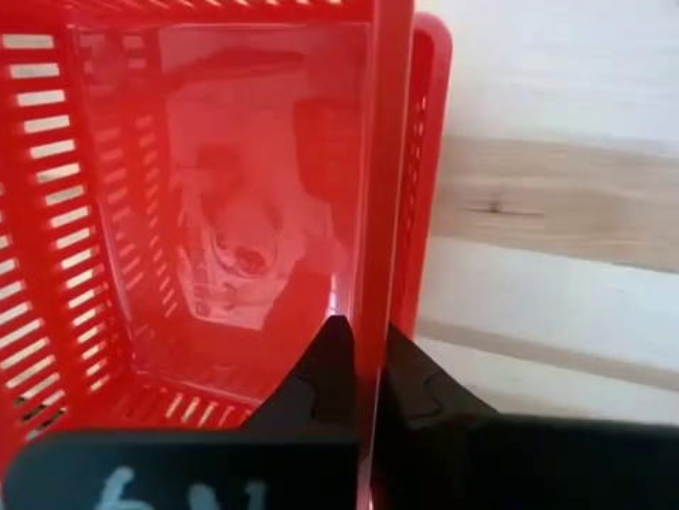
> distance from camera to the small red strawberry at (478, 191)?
I don't see the small red strawberry anywhere in the frame.
